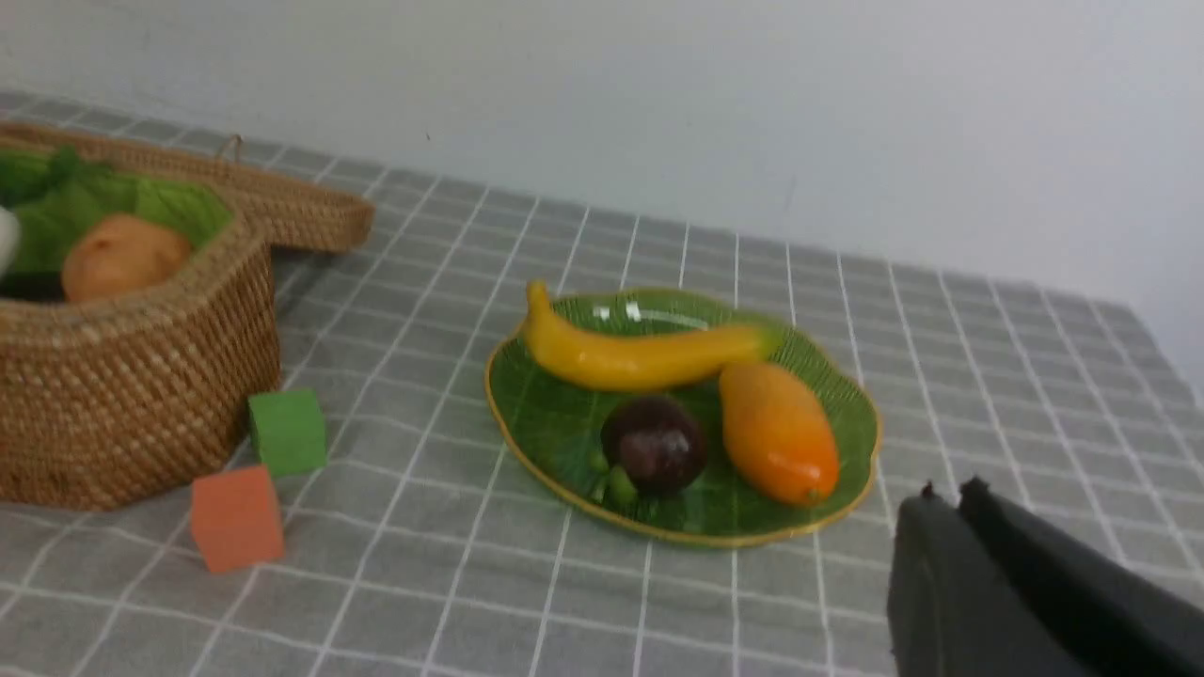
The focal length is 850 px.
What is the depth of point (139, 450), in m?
0.437
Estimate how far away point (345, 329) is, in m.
0.632
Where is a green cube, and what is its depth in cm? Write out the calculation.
Location: (286, 412)
Endpoints: (283, 391), (293, 473)
Size in pixels = sqrt((293 - 283)^2 + (473 - 391)^2) = 83 px
Real size: about 5.1 cm
Distance = focal length * real size / size in pixels = 850 * 5.1 / 83 = 52.2 cm
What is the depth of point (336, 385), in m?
0.577
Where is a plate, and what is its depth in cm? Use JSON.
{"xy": [720, 515], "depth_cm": 52.0}
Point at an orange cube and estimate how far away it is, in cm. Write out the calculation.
Location: (236, 506)
Endpoints: (224, 473), (247, 565)
Size in pixels = sqrt((247 - 224)^2 + (565 - 473)^2) = 95 px
Real size: about 5.0 cm
Distance = focal length * real size / size in pixels = 850 * 5.0 / 95 = 44.7 cm
